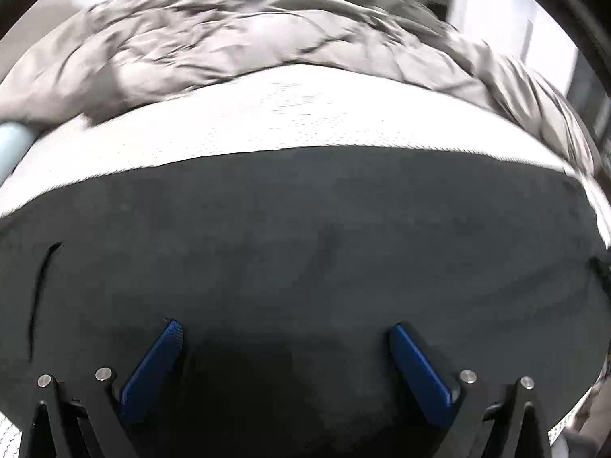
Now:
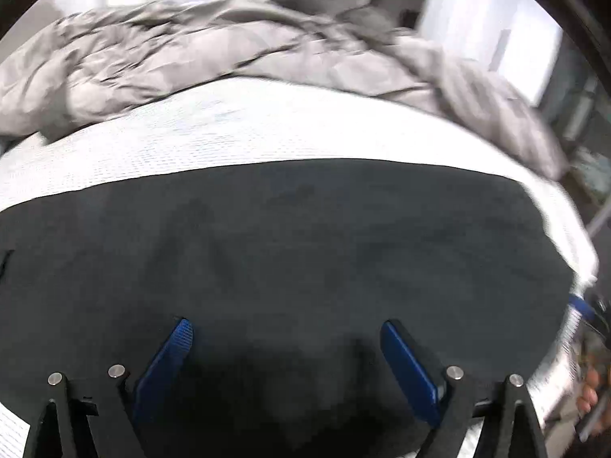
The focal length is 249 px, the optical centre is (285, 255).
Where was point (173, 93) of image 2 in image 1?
[238, 76]
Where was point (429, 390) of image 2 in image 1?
on the gripper
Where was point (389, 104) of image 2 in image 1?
[448, 98]
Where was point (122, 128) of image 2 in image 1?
[192, 106]
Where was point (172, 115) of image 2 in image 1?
[252, 94]
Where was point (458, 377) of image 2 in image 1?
on the gripper
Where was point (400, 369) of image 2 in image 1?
on the gripper
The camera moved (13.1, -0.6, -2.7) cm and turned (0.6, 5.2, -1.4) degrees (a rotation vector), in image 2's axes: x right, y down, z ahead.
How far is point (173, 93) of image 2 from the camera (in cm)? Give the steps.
Same point in image 1: (238, 76)
Lens distortion: too large to triangulate
Depth by eye ≈ 44.6 cm
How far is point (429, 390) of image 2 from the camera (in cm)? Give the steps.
Same point in image 1: it moves with the camera, so can't triangulate
Depth by eye ≈ 6.6 cm
